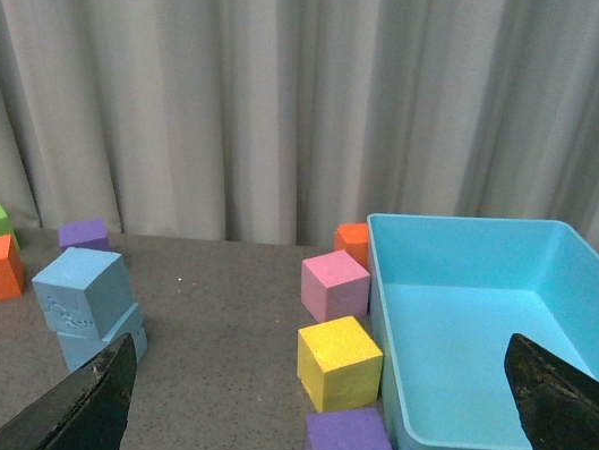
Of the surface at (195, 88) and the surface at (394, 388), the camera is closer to the surface at (394, 388).
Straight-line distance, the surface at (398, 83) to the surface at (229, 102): 237 mm.
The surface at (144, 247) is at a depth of 677 mm.
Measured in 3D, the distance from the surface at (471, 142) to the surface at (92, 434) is 624 mm.
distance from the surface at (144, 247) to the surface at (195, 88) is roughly 249 mm
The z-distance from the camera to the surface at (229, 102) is 640 mm.
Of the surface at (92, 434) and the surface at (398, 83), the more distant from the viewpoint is the surface at (398, 83).
